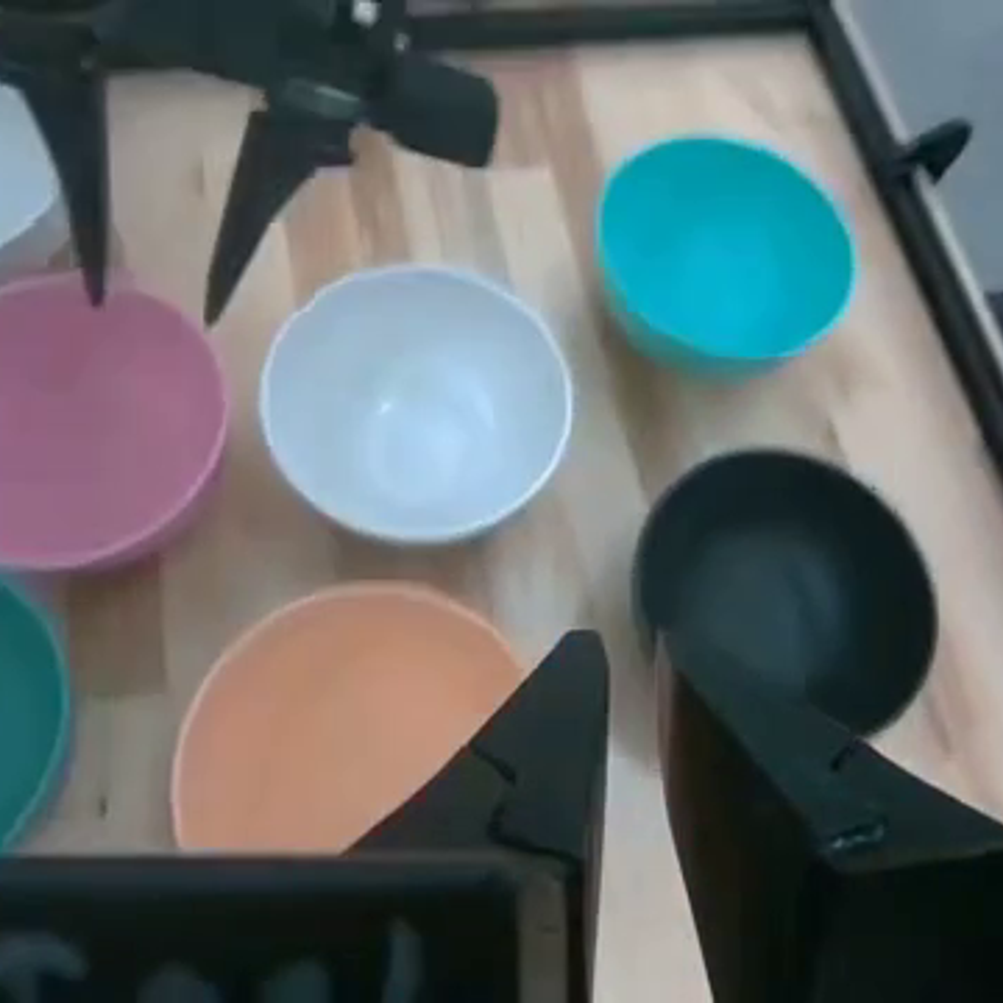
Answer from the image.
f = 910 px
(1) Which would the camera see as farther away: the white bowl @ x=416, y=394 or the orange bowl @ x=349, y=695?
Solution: The white bowl is further away.
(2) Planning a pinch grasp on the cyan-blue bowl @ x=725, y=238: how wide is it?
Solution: 5.7 inches
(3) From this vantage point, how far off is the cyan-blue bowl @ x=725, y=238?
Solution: 22.0 inches.
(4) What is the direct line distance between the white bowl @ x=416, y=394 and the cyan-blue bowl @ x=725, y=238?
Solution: Best guess: 8.6 inches.
